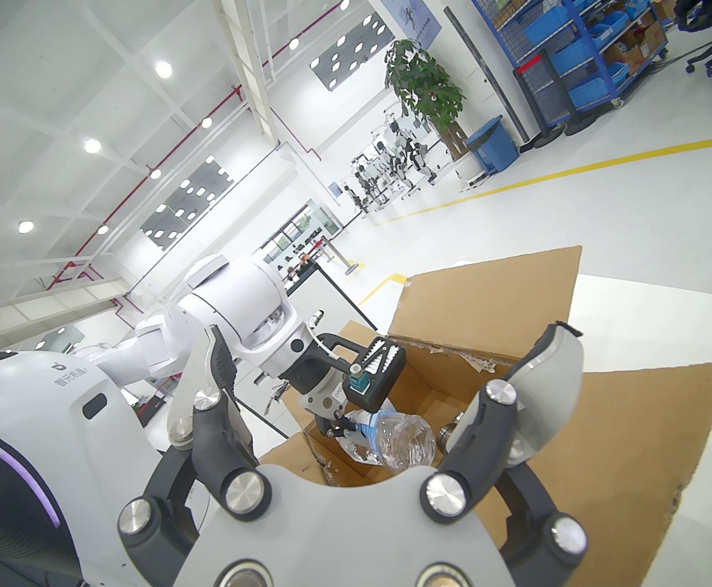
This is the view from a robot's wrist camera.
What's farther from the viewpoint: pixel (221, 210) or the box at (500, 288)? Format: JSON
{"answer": "pixel (221, 210)"}

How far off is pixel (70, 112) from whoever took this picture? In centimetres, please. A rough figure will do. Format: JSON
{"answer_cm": 320}

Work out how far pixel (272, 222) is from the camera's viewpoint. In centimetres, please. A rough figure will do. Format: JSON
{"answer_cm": 578}

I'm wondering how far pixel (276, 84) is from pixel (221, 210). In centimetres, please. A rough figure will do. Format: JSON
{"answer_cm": 287}

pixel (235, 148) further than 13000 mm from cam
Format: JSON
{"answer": false}

